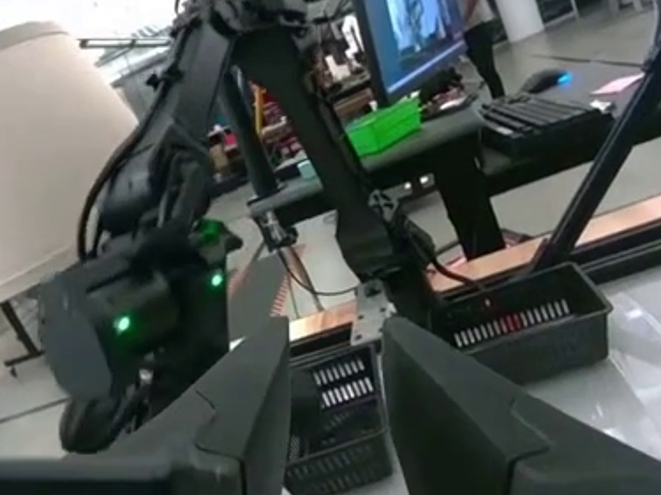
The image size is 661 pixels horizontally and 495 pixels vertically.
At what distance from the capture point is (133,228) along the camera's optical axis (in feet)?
1.188

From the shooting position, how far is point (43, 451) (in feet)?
9.150

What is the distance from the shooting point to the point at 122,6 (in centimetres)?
462.0

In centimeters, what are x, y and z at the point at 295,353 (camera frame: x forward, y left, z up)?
(74.8, 4.8, -13.8)

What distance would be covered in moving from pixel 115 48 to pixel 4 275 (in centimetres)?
478.8

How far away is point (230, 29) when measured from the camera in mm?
462

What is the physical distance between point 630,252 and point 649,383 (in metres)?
0.209

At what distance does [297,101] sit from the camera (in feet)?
1.840

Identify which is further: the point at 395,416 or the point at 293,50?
the point at 293,50

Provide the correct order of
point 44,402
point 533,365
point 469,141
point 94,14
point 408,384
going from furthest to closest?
point 94,14, point 44,402, point 469,141, point 533,365, point 408,384

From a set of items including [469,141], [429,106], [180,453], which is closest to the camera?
[180,453]

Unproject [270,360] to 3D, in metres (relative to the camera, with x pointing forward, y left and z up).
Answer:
(0.085, 0.009, -0.017)

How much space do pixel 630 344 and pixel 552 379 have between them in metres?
0.076

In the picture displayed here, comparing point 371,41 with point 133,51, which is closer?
point 371,41

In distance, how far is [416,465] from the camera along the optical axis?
3.46 inches

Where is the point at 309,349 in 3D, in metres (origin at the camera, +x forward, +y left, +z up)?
(0.747, 0.029, -0.133)

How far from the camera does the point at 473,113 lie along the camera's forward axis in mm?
1048

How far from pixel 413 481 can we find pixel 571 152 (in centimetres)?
94.8

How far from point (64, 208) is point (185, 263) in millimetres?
196

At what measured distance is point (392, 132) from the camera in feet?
3.442

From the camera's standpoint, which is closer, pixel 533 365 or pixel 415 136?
pixel 533 365

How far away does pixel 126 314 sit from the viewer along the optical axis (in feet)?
1.030

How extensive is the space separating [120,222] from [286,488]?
0.270 m
